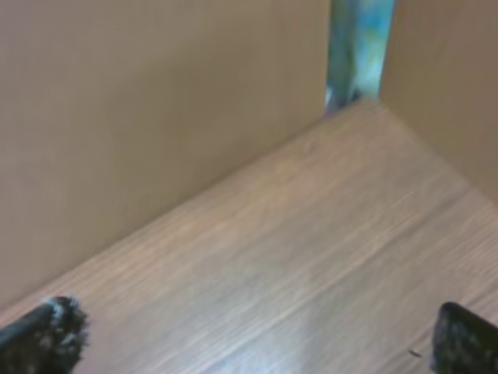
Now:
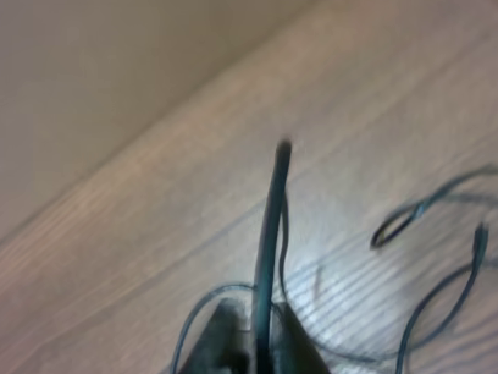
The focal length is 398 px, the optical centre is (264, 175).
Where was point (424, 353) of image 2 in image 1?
out of view
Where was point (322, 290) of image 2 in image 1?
out of view
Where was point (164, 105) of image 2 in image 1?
[101, 240]
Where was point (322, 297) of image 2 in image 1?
out of view
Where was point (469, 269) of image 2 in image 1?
out of view
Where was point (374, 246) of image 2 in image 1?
out of view
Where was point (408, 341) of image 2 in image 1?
out of view
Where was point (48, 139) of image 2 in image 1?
out of view
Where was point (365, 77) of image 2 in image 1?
[328, 231]
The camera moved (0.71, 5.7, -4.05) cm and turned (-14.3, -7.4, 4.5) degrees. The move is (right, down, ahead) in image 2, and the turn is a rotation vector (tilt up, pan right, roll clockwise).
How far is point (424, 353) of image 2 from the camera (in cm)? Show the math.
Match in image 1: out of view, so can't triangulate
Depth: about 35.1 cm
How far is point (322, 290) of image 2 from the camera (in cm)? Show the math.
Match in image 1: out of view, so can't triangulate
Depth: about 39.0 cm
